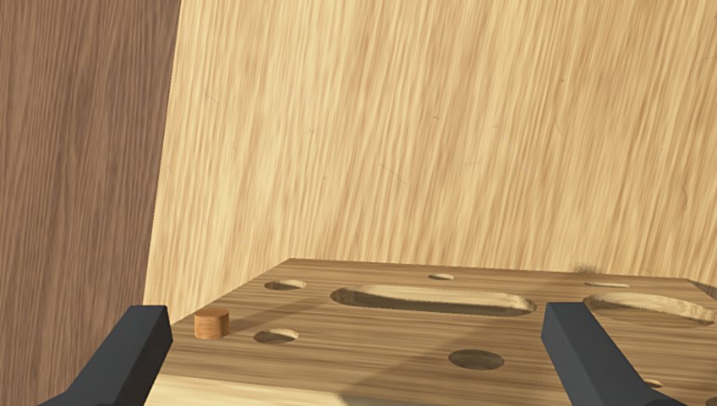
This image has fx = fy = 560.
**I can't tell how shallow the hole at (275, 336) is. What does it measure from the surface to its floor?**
0.004 m.

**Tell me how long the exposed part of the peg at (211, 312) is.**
0.008 m.

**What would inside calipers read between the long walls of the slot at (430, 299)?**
0.036 m.

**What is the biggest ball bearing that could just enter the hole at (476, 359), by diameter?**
0.017 m.

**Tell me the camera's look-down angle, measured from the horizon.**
75 degrees.

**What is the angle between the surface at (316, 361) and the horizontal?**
90 degrees.

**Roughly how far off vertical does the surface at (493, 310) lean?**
84 degrees.

